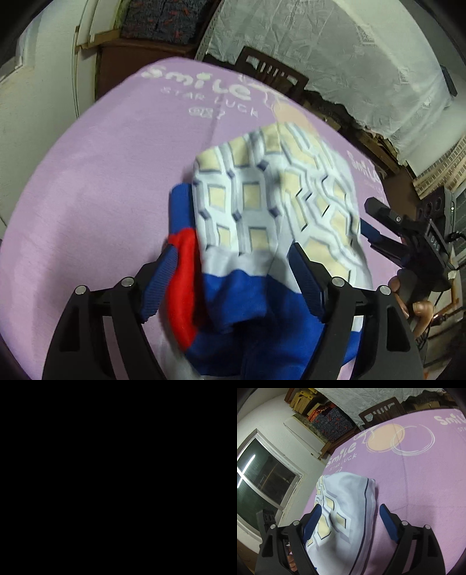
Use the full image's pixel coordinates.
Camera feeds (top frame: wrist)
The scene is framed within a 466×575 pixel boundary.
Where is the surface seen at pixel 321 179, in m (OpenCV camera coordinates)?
(0.082, -0.018, 0.155)

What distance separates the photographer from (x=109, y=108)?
0.184 metres

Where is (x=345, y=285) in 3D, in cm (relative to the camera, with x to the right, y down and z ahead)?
(5.2, 4.0, 6.4)

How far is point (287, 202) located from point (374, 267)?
271 millimetres

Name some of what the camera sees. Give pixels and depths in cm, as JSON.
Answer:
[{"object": "folded garment", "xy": [271, 211], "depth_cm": 13.3}]

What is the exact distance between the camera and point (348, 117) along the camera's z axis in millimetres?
986

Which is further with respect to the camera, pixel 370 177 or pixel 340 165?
pixel 370 177

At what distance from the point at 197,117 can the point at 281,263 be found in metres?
0.230

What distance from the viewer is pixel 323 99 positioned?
91.7cm

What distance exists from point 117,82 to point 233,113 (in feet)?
3.438

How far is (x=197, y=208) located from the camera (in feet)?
0.444

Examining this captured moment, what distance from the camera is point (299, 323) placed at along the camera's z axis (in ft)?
0.288

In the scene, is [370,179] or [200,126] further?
[370,179]

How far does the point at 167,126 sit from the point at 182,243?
0.162 meters

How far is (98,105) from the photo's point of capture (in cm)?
17.8

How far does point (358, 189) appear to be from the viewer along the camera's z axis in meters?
0.381

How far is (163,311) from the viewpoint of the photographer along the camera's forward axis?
0.334 feet
